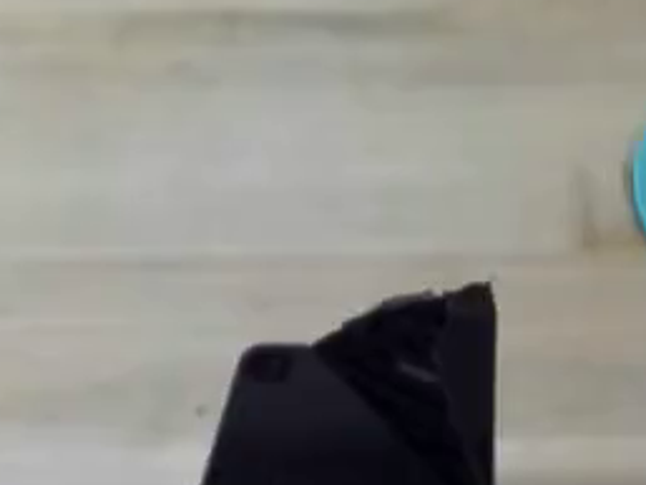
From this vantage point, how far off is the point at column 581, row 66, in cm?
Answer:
roughly 46.0 centimetres
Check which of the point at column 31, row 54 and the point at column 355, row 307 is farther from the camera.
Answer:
the point at column 31, row 54
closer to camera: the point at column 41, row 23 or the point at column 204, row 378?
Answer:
the point at column 204, row 378
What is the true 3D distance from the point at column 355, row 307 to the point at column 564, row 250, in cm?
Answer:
roughly 10.4 centimetres
